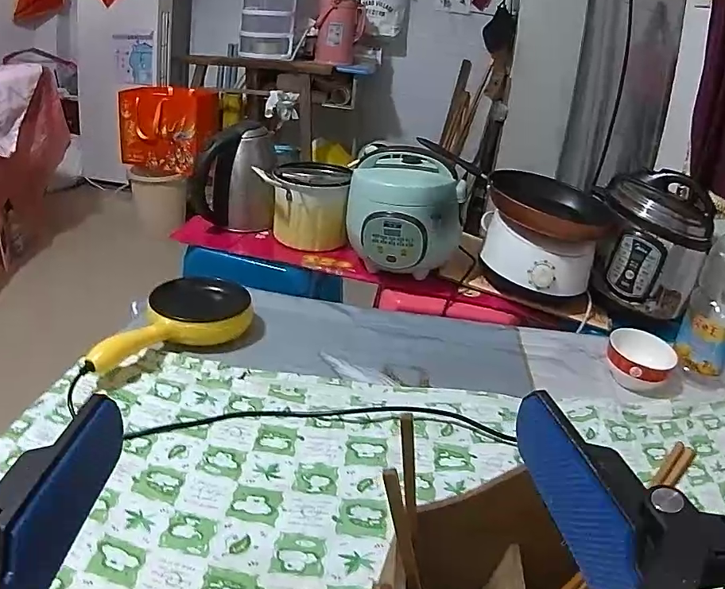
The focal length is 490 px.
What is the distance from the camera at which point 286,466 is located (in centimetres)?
45.6

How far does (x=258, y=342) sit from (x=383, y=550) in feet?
1.228

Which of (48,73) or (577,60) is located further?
(577,60)

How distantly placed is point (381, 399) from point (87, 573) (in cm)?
38.3

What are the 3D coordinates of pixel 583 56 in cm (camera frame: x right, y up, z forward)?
(102.7, 104.9, 185.8)

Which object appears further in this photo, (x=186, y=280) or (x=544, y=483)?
(x=186, y=280)

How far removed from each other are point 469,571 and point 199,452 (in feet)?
0.975

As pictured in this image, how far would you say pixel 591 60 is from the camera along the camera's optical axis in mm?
1859

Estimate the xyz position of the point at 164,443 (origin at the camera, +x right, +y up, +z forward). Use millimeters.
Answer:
(-199, -155, 454)

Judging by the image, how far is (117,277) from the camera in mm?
1623

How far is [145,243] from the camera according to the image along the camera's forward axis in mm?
1871

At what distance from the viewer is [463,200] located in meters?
0.858

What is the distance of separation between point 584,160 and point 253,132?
5.689ft

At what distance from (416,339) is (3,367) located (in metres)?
1.172

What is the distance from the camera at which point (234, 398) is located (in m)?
0.540

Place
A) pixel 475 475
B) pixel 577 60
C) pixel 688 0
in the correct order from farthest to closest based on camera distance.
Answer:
pixel 577 60 → pixel 688 0 → pixel 475 475

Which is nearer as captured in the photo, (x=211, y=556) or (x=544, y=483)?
(x=544, y=483)

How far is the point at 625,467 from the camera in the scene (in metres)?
0.081

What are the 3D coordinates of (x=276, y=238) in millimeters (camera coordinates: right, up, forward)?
(-176, 113, 987)

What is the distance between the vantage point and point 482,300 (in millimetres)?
881

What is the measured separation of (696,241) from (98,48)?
99.10 inches

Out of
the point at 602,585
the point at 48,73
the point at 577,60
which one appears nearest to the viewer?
the point at 602,585

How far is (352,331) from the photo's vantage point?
0.741 m
